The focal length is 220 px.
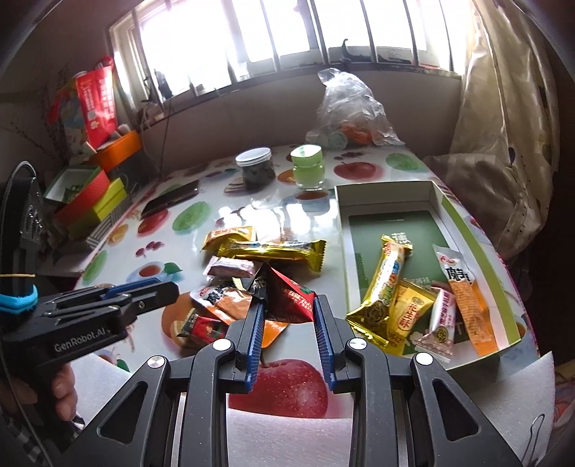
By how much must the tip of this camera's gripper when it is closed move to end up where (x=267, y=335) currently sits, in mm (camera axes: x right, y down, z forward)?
(-18, 43, 54)

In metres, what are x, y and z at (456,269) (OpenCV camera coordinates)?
(0.166, 0.024, 0.169)

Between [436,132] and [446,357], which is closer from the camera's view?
[446,357]

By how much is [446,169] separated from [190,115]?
0.789 m

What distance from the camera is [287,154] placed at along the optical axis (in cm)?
52.4

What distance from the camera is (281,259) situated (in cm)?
23.9

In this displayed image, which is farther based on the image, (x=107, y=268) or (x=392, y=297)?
(x=107, y=268)

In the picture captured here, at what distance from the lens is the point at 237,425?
0.414ft

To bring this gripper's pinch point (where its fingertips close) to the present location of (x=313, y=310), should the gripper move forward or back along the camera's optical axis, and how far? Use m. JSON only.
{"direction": "back", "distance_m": 0.022}

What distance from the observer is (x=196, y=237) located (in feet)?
1.084

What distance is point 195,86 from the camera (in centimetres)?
52.5

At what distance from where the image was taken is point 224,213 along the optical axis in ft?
1.196

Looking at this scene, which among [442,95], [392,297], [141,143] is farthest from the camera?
[141,143]

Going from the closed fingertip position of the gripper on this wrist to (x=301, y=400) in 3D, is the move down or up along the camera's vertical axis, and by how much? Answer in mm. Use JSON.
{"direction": "down", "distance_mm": 84}

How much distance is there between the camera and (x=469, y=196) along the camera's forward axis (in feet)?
1.389

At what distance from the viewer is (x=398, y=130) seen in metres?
0.537

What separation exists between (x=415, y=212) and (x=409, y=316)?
0.171 m

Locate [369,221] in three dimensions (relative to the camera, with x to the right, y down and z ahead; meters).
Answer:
(0.106, -0.030, 0.270)

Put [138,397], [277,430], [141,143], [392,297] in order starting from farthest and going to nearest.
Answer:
[141,143] → [392,297] → [277,430] → [138,397]

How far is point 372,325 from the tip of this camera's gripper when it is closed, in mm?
65

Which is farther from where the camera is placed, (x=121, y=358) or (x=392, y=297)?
(x=121, y=358)

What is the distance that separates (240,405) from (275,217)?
25.0 cm

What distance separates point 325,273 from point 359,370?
0.536 feet

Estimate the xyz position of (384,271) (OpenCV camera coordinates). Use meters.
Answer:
(0.085, 0.023, 0.179)

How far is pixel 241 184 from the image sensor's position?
1.449 ft

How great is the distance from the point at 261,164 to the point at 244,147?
11.46 inches

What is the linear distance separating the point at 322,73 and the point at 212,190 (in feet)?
1.223
